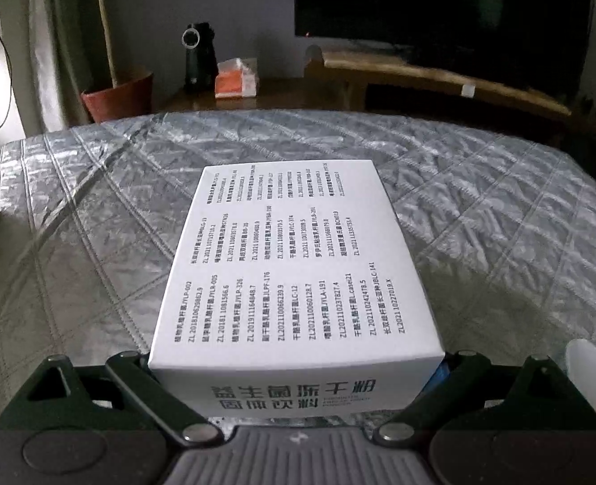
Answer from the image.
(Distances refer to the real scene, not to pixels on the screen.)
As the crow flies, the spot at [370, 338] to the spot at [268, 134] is 39.1 centimeters.
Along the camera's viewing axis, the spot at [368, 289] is 10.3 centimeters out.
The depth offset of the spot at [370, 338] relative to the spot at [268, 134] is -34.5 centimeters.
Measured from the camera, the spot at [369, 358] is 8.7 centimeters away.
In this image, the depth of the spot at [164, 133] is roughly 44.9 centimeters.
